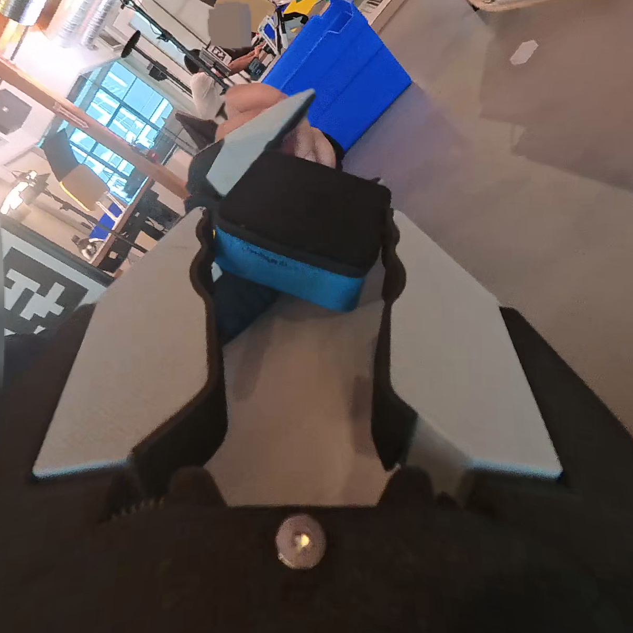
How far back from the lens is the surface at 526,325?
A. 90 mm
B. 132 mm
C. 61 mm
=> A
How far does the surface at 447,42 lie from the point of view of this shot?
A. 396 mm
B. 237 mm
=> A
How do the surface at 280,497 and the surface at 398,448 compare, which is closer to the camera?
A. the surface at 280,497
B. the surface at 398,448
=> B
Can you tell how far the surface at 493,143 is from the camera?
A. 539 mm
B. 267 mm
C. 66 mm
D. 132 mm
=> B
